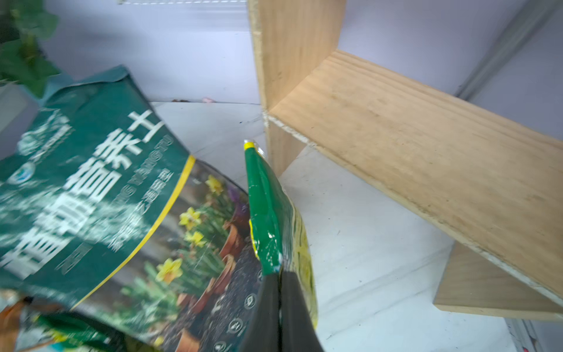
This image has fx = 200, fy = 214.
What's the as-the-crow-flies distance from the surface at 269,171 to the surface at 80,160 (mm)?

200 millimeters

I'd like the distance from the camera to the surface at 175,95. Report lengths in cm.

61.9 centimeters

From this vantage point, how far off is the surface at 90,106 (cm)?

20.6 centimeters

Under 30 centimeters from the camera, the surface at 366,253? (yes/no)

No

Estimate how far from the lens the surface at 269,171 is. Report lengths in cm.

13.3 centimeters

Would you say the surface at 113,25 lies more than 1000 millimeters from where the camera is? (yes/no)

No

